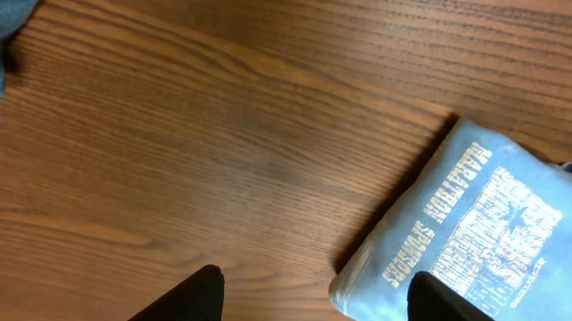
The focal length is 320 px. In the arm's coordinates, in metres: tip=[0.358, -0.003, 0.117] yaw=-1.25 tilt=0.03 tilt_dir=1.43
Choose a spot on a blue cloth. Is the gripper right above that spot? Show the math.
Blue cloth: pixel (510, 223)
Going straight down, the gripper lands at: (322, 139)
Error right in the picture ~ 0.109 m
Error up in the picture ~ -0.034 m
Picture right, in the arm's axes = (cos(yaw), sin(yaw)) = (cos(-1.25), sin(-1.25)) = (0.315, -0.949)
Picture up, in the arm's axes = (-sin(yaw), cos(yaw)) = (0.949, 0.315)
Move = error right * picture right + error up * picture up = 0.109 * (0.315, -0.949) + (-0.034) * (0.949, 0.315) = (0.002, -0.114) m
Goal = tip + move = (0.358, -0.003) + (0.002, -0.114) = (0.360, -0.117) m
Distance to move = sqrt(0.002**2 + (-0.114)**2) = 0.114 m
Lined up (within 0.02 m)? 0.114 >= 0.02, so no
